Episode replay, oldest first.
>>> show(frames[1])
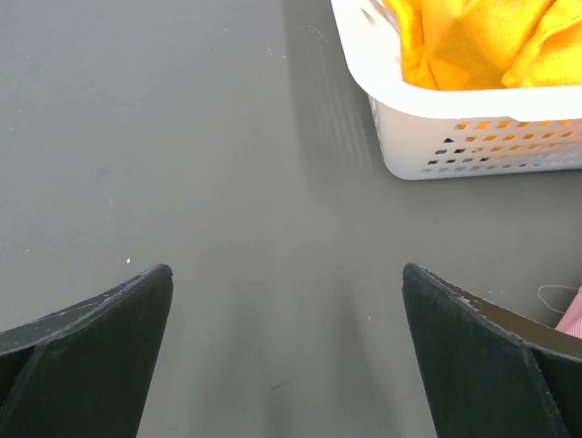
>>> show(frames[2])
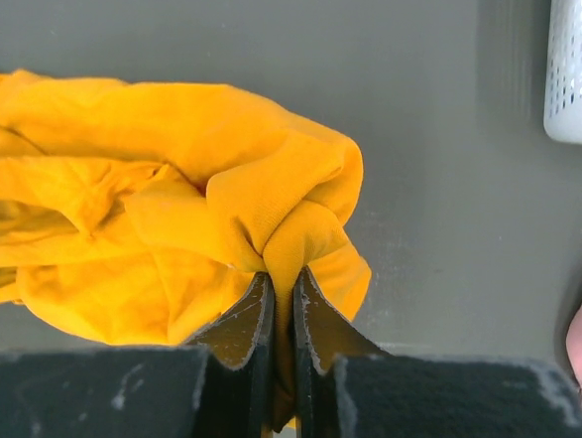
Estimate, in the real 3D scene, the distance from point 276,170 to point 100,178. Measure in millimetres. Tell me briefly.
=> Best guess: 176mm.
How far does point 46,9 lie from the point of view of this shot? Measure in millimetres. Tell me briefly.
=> Somewhere near 335mm.
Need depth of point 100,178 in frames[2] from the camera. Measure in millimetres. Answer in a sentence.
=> That's 272mm.
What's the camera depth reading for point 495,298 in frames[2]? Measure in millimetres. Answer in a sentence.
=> The depth is 333mm.
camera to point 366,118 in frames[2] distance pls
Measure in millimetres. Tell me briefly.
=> Approximately 334mm.
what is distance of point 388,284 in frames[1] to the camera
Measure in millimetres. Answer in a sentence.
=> Its depth is about 228mm.
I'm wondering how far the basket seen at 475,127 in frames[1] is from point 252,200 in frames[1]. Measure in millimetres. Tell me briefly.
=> Around 141mm, point to point.
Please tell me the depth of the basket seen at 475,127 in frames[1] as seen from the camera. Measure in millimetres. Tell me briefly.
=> Somewhere near 191mm.
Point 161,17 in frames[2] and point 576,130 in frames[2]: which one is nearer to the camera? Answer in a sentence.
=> That would be point 576,130 in frames[2].
